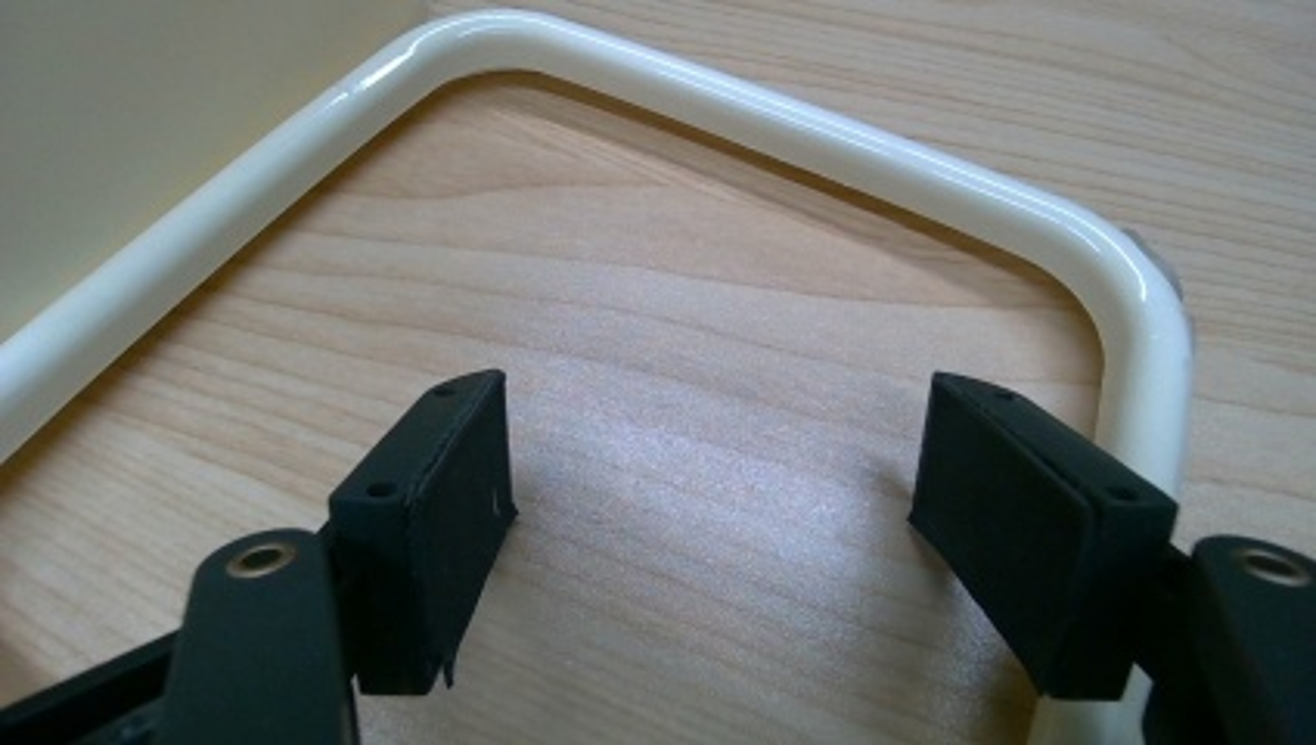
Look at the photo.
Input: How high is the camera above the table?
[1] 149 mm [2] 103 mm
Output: [2] 103 mm
